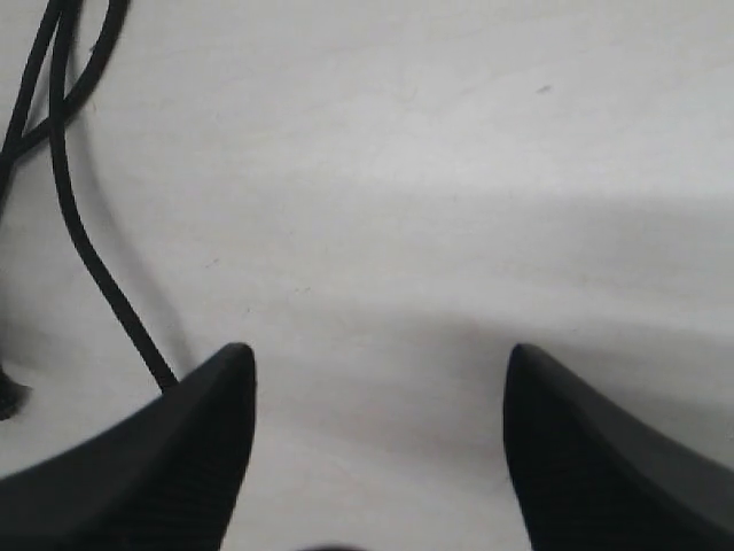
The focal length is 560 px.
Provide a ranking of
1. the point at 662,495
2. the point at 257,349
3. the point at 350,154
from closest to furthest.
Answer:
1. the point at 662,495
2. the point at 350,154
3. the point at 257,349

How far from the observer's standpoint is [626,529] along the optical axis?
6.9cm

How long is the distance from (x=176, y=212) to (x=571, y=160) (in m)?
0.169

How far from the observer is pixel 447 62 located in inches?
7.83

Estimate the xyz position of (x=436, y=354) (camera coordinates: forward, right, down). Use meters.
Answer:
(0.207, 0.026, 0.037)

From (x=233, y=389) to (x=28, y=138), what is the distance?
248 millimetres

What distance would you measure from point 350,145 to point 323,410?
10.6 cm

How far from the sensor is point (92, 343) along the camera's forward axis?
283 mm

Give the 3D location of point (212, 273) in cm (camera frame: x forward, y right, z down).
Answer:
(24.9, -6.7, 0.9)

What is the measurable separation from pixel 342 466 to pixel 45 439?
178 mm

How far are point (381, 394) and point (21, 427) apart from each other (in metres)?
0.218

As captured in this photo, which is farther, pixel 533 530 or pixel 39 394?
pixel 39 394

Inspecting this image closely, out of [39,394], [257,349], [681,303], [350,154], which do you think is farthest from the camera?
[39,394]

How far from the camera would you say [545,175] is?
187 mm

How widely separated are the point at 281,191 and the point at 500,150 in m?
0.089

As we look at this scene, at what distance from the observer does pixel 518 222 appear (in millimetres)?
192

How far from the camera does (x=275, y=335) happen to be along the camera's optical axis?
0.775 ft

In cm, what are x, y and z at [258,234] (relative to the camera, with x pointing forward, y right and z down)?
(23.7, -4.5, -0.8)

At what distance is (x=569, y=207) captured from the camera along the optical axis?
0.606ft

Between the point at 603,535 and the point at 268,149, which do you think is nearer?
the point at 603,535

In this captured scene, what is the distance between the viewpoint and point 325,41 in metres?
0.218

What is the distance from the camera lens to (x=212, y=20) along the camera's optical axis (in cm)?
24.0

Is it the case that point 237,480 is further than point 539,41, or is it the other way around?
point 539,41
